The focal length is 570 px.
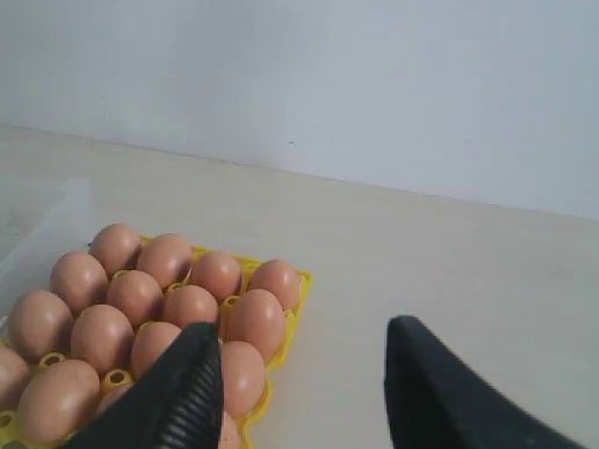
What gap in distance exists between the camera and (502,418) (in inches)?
3.14

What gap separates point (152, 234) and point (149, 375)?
20.44 inches

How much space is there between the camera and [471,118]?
655 millimetres

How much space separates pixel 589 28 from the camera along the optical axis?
0.577 metres

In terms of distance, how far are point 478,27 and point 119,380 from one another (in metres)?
0.486

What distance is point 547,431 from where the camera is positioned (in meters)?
0.077

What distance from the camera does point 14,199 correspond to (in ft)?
1.863

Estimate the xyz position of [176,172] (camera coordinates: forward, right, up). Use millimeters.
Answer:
(712, -155, 65)

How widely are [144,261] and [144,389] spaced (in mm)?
388

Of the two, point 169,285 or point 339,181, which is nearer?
point 169,285

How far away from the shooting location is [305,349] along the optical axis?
1.590ft

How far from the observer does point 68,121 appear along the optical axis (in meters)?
0.767

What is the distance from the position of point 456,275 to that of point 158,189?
1.155 feet

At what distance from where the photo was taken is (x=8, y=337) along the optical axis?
410mm

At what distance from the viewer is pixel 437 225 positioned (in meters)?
0.667

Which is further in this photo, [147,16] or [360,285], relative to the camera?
[147,16]

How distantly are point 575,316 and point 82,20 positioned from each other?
0.633 meters

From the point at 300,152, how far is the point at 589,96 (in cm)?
33.2

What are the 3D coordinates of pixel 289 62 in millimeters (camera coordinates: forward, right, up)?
(658, -12, 188)

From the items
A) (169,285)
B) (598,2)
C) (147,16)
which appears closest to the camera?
(169,285)

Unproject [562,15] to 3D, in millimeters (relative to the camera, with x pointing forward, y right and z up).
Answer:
(575, 265, 211)

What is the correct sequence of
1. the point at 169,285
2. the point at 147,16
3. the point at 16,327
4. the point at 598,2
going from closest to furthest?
the point at 16,327
the point at 169,285
the point at 598,2
the point at 147,16
